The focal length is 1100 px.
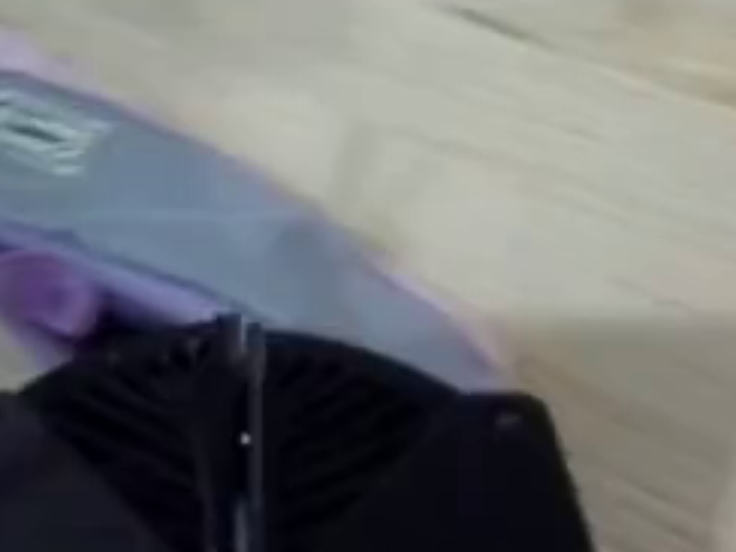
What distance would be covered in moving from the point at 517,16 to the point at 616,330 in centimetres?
10.4

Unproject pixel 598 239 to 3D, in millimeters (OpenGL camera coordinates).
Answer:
(70, 11, -350)

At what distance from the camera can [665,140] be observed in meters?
0.35

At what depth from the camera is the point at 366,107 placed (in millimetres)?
360

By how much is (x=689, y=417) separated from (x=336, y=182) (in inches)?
5.05

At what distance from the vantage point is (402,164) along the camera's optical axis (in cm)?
35.7

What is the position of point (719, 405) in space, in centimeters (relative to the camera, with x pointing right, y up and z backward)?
(10.3, -3.8, -34.4)

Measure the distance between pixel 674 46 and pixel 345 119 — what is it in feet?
0.34

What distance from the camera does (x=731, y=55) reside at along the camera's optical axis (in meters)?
0.35

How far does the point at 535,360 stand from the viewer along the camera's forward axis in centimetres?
34.9

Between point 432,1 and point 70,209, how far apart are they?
0.473 ft

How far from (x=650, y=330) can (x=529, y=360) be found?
0.120ft

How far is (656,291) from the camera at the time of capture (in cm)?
34.8

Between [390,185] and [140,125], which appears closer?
[140,125]

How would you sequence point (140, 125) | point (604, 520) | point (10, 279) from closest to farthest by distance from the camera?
point (10, 279), point (140, 125), point (604, 520)

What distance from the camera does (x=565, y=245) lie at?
0.35 metres

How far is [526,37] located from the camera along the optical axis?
1.173ft

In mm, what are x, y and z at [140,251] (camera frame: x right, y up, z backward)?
(-58, 6, -276)

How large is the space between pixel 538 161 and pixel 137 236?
0.449ft

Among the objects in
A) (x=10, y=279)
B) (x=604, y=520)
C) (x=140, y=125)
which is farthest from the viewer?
(x=604, y=520)

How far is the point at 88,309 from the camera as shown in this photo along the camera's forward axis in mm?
271

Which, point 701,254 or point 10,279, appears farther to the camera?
point 701,254

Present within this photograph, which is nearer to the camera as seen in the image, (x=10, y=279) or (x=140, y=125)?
(x=10, y=279)
